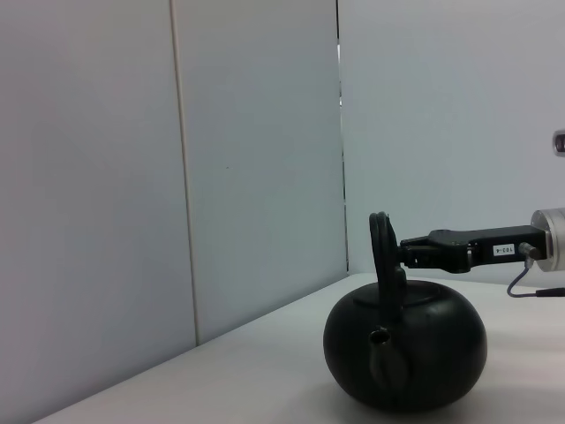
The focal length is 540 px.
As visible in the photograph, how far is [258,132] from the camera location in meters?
0.741

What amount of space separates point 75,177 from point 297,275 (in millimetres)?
411

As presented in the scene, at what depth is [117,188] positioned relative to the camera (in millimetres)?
552

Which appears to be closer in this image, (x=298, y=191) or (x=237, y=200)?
(x=237, y=200)

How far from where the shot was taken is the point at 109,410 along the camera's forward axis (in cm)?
49.5

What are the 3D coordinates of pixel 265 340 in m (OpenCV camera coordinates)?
(-0.014, 0.153, 0.651)

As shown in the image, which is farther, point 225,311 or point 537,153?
point 537,153

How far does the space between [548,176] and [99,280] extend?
0.626 metres

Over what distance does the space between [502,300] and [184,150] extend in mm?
475

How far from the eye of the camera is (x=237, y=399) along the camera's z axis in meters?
0.497

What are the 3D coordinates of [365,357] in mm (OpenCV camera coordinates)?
(68, 110, 414)

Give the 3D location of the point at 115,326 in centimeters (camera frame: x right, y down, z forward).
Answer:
(-16.6, 11.5, 55.6)

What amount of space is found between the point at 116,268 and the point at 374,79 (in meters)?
0.551

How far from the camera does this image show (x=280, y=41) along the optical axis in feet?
2.561

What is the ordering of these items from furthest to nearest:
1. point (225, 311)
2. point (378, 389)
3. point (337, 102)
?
point (337, 102) > point (225, 311) > point (378, 389)

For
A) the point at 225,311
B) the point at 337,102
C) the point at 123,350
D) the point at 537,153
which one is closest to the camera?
the point at 123,350

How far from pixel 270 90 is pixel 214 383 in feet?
1.368

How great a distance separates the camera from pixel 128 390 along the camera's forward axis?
0.535 metres

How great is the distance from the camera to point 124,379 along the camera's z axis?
1.864ft

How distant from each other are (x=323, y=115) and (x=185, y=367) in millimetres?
482

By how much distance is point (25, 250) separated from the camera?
47.7 centimetres

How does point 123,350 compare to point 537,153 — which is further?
point 537,153

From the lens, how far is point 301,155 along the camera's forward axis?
835 mm
